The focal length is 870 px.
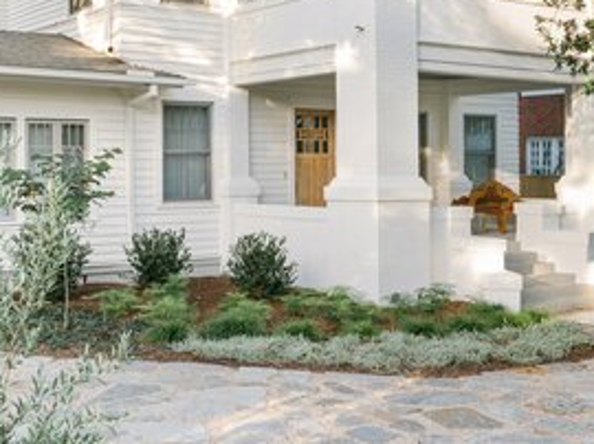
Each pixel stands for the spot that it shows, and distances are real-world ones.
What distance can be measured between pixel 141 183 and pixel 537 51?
21.0ft

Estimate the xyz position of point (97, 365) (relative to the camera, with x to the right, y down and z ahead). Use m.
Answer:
(-0.63, 0.45, 2.75)

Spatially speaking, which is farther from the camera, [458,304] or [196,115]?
[196,115]

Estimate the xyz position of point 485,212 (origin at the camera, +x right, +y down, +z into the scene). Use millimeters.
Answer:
(3109, -203, 15149)

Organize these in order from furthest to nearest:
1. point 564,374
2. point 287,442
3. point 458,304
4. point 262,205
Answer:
point 262,205 → point 458,304 → point 564,374 → point 287,442

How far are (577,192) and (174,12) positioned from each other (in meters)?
7.18

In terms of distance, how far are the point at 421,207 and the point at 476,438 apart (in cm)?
592

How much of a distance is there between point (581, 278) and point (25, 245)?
11.8m

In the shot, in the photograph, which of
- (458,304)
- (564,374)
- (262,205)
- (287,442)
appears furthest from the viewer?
(262,205)

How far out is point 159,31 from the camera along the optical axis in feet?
43.4

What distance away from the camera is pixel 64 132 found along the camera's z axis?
12.7 metres

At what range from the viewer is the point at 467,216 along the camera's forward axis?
1234cm

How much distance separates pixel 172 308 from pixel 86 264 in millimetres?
3238

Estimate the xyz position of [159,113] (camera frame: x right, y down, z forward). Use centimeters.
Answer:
(-214, -170, 1333)

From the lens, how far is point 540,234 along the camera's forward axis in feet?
44.6

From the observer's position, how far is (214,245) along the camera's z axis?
13912mm

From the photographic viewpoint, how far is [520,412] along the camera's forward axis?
7080 millimetres

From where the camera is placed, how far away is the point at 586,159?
14.8m

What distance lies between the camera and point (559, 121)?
2602 centimetres

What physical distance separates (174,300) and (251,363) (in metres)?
1.99

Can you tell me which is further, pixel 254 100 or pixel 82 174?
pixel 254 100

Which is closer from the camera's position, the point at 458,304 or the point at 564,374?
the point at 564,374

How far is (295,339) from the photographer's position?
8913mm
